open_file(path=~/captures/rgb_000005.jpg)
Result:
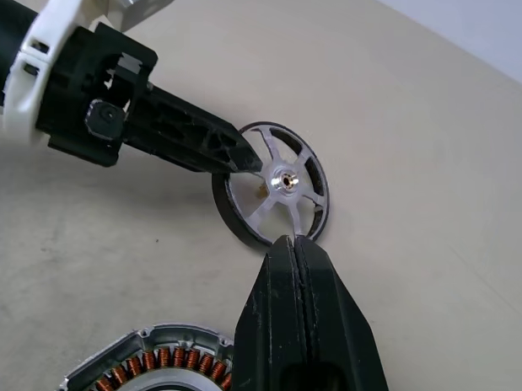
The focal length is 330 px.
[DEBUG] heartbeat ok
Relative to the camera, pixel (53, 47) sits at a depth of 11.7 centimetres.
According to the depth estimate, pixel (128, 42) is 13.5 centimetres from the camera.
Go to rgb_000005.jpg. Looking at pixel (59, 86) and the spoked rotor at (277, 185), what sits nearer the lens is pixel (59, 86).
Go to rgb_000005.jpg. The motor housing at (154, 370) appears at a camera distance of 12.1 centimetres.
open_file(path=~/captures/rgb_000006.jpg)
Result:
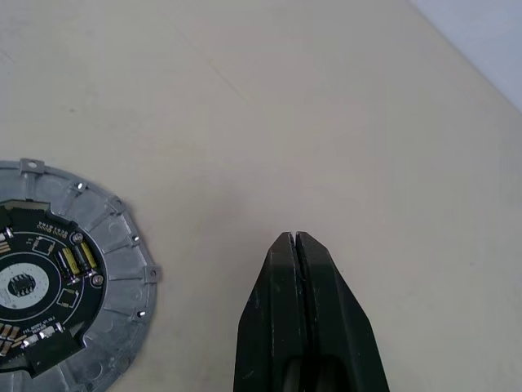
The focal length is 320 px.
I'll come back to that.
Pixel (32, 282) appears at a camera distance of 10.3 centimetres.
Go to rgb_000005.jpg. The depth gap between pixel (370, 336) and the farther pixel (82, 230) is 10.7 centimetres.
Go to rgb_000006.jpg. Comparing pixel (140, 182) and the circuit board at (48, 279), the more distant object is pixel (140, 182).
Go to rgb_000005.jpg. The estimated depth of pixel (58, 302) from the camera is 14.4 centimetres.
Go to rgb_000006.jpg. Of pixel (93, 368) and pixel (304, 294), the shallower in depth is pixel (304, 294).
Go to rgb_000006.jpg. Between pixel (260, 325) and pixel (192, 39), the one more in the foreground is pixel (260, 325).
